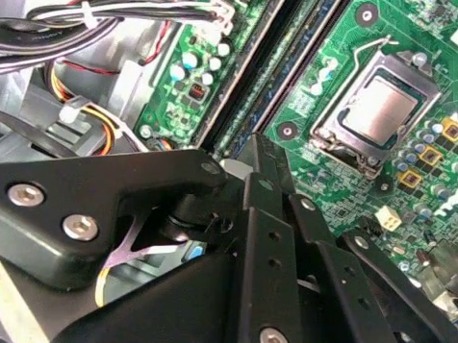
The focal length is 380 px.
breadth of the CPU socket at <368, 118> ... 6.6 cm.
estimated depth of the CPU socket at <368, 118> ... 21.8 cm.
